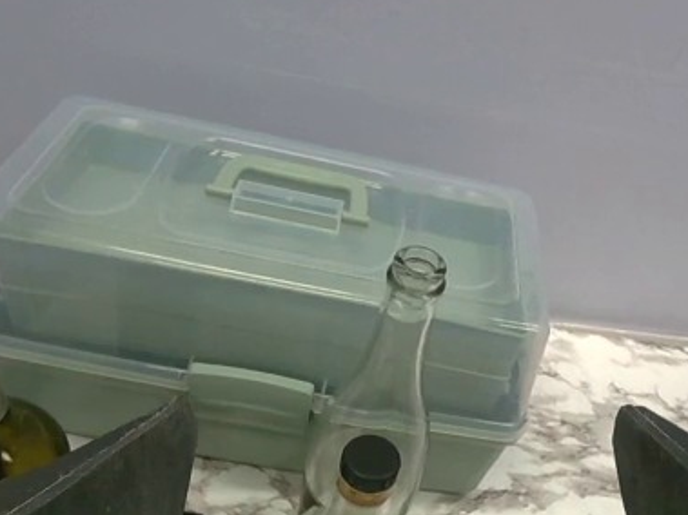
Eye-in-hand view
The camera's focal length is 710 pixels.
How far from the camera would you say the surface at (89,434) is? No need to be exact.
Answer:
It's 61 cm away.
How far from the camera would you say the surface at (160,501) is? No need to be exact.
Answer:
It's 13 cm away.
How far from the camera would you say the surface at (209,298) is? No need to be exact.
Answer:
It's 50 cm away.
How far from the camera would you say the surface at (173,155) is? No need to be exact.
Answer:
It's 58 cm away.
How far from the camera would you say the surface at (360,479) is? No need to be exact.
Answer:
It's 32 cm away.
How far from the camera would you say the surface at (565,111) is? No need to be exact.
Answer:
It's 66 cm away.
